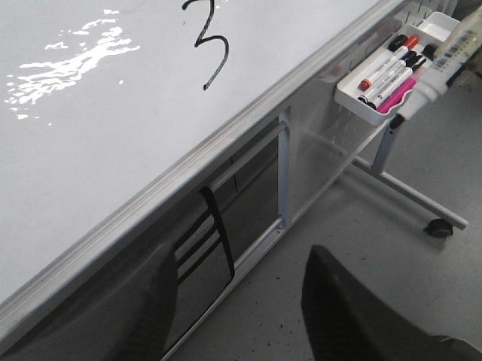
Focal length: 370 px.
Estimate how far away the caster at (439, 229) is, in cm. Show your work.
True span ≈ 5.3 cm
Edges: (435, 236), (445, 221)
Span in the image = √((445 - 435)² + (236 - 221)²) = 18 px
Distance = focal length · true span / span in the image = 370 · 5.3 / 18 = 108.9 cm
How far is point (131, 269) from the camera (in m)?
0.381
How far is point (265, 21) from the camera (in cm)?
33.1
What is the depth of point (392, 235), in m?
1.133
